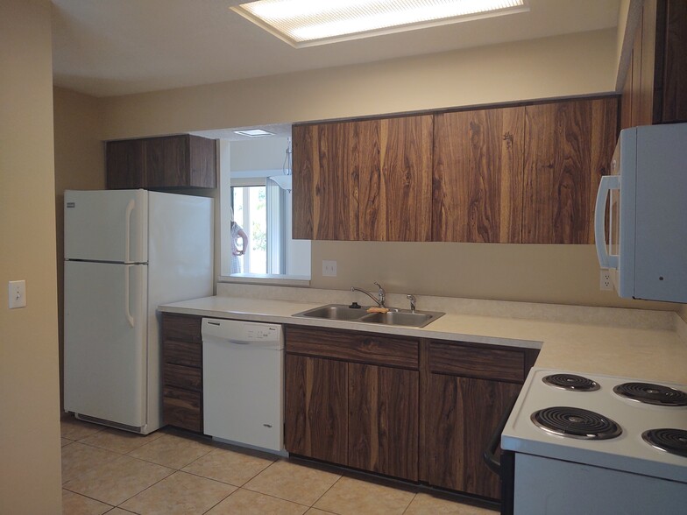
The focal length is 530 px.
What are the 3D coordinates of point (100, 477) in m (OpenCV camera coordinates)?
(-1.34, 1.21, 2.89)

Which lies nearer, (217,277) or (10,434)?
(10,434)

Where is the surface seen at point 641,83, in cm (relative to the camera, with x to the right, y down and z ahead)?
(80, -47, 141)

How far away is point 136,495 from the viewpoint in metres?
2.71

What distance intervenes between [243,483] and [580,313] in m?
2.06

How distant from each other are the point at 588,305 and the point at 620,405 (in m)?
1.46

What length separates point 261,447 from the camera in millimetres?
3154

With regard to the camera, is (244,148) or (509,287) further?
(244,148)

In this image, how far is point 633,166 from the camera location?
117cm

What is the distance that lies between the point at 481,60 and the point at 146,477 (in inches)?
115

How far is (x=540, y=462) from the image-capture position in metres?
1.30

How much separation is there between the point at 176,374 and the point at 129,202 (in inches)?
45.3

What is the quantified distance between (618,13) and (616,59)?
198mm

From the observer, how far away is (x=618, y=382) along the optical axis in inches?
69.4

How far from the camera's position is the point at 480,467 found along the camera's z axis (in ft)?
8.47

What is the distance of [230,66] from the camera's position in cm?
318

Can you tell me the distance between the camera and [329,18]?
2521mm

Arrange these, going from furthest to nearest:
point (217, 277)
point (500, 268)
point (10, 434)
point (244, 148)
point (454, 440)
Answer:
point (244, 148) → point (217, 277) → point (500, 268) → point (454, 440) → point (10, 434)

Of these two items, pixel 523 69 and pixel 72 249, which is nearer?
pixel 523 69

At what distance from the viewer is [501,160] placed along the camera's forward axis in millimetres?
2773

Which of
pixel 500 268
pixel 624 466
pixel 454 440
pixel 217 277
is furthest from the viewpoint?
pixel 217 277

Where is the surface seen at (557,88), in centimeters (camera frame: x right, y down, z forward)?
(108, -85, 265)

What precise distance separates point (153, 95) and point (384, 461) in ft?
9.71
